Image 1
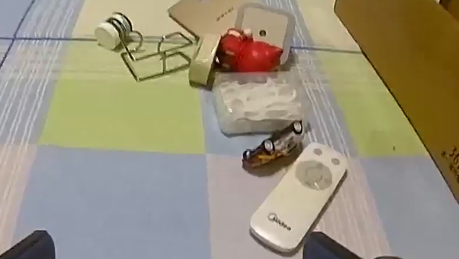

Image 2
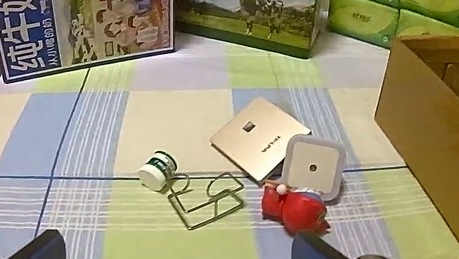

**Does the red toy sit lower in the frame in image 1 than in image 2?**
no

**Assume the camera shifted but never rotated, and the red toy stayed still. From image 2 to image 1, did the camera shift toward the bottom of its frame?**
yes

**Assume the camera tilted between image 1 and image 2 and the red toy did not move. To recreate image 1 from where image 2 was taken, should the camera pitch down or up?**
down

